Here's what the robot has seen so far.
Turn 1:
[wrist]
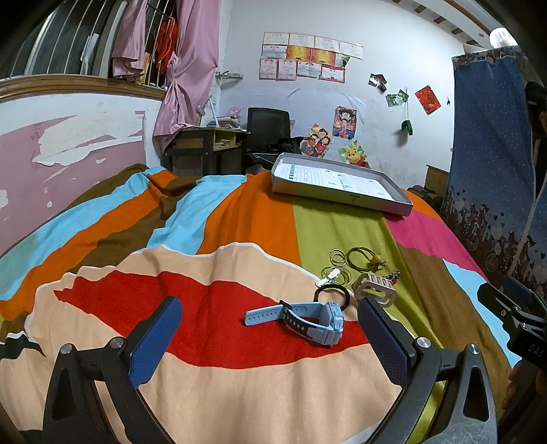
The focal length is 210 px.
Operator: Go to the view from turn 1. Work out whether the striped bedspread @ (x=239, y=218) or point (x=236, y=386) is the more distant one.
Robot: the striped bedspread @ (x=239, y=218)
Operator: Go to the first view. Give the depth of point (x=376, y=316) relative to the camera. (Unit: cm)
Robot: 8.7 cm
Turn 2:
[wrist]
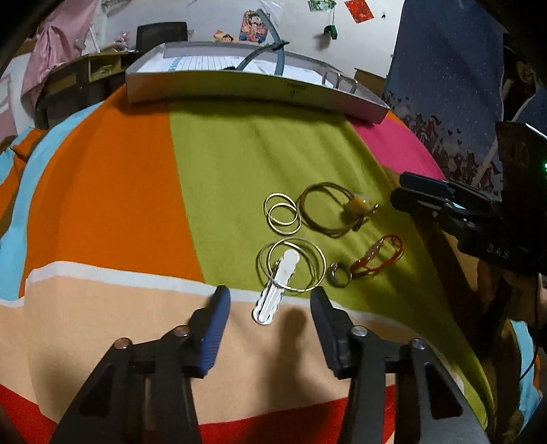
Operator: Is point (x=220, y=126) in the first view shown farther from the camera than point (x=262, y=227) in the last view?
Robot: yes
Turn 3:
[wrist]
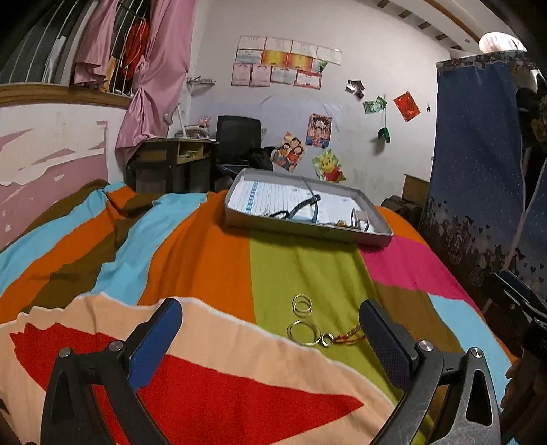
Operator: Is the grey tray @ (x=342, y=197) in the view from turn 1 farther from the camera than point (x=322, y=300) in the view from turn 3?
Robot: yes
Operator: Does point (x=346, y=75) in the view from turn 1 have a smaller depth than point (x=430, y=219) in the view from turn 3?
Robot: no
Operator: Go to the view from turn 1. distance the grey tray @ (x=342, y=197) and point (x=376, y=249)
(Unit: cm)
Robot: 13.2 cm
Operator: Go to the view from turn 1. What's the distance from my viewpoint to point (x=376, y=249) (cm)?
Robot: 38.5 cm
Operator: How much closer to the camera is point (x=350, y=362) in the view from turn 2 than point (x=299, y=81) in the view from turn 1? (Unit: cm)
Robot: 173.8 cm
